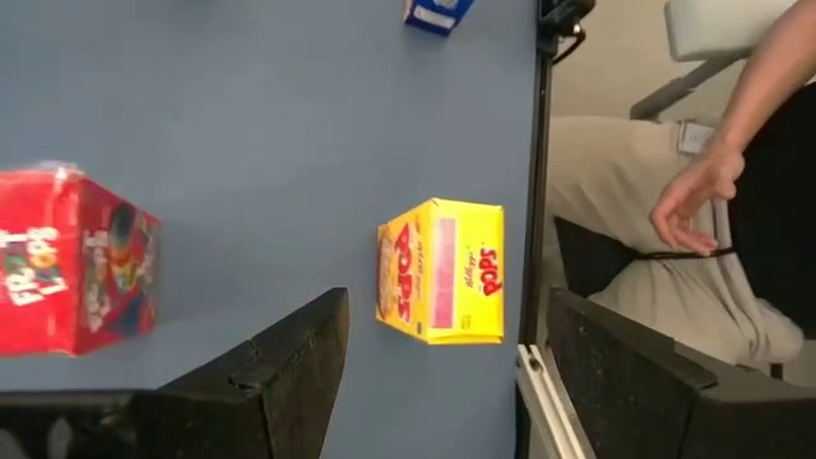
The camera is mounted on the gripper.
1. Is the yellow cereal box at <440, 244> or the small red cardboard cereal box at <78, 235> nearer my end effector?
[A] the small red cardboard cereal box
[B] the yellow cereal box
[B] the yellow cereal box
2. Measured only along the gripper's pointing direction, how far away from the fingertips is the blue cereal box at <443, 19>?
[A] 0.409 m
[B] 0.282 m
[B] 0.282 m
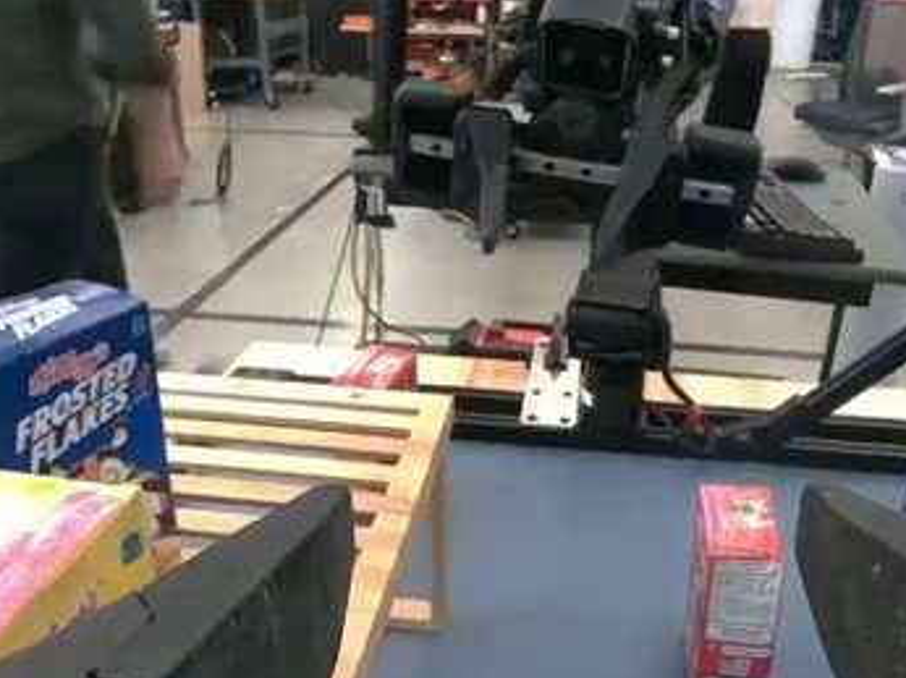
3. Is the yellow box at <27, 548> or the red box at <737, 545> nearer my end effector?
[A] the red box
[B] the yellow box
[B] the yellow box
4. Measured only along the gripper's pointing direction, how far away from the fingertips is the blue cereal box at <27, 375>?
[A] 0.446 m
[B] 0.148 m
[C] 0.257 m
[B] 0.148 m
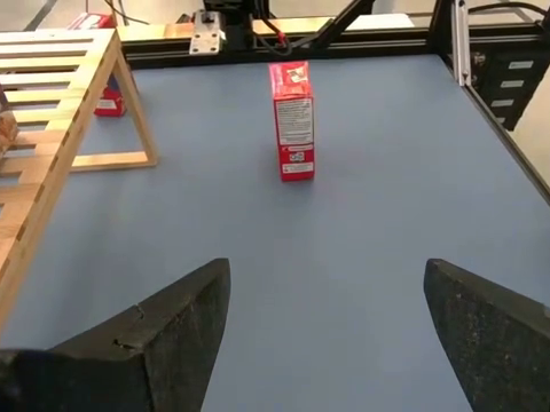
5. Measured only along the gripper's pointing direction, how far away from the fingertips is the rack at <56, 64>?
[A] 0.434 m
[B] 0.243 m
[B] 0.243 m
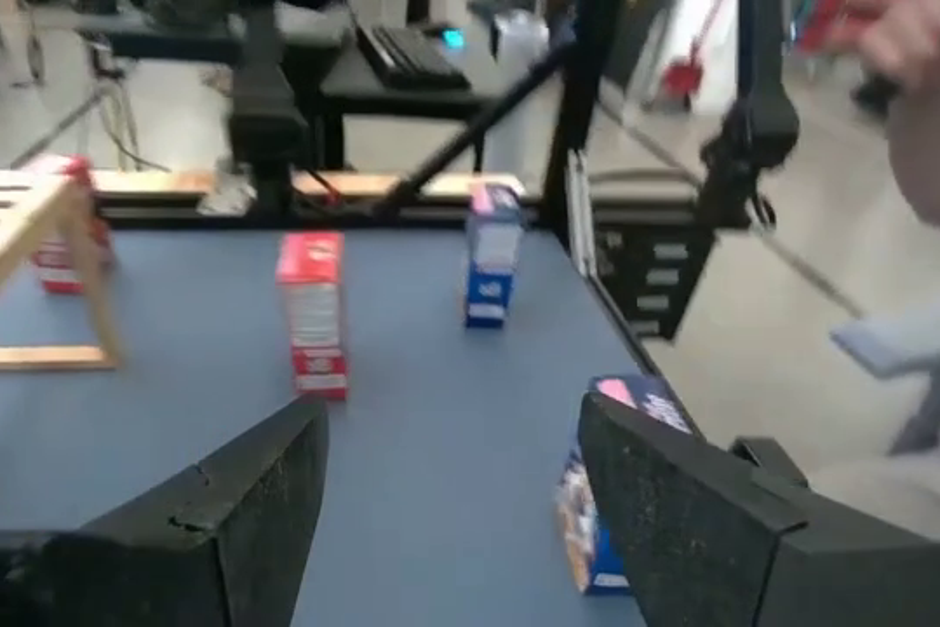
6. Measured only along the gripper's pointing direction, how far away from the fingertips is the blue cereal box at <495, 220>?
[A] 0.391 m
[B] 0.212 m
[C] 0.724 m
[A] 0.391 m
